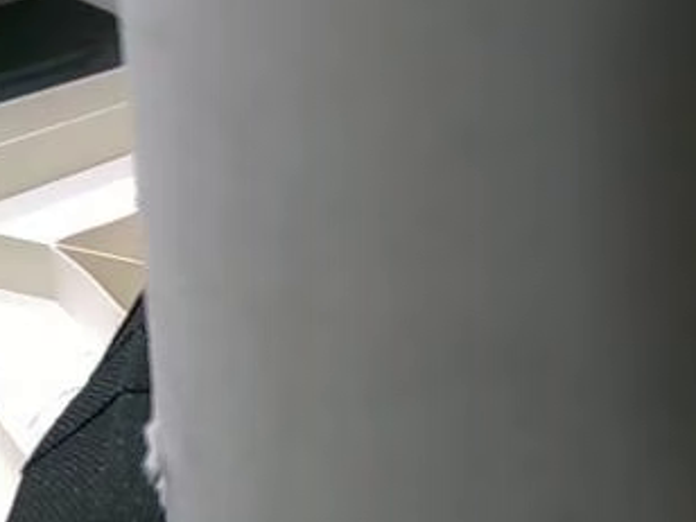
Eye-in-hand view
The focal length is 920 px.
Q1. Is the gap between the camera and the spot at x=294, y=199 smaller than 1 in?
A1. No

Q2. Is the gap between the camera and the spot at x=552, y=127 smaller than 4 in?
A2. Yes

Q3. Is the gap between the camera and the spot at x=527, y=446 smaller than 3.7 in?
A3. Yes

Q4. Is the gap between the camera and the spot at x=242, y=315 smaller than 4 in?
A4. Yes

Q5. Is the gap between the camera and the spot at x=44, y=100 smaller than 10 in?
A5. No

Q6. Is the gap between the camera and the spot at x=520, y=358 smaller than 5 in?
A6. Yes

